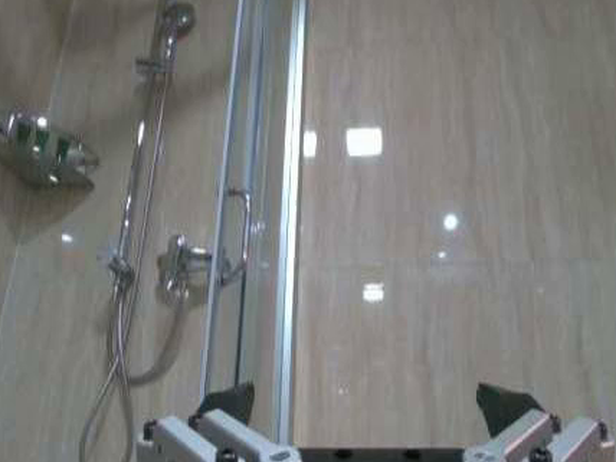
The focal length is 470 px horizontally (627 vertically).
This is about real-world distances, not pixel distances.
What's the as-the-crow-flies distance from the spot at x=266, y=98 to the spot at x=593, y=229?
It comes to 94 centimetres.
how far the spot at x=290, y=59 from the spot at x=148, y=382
Roughly 81 centimetres in a straight line.
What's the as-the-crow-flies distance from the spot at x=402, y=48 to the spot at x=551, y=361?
Close to 86 centimetres.
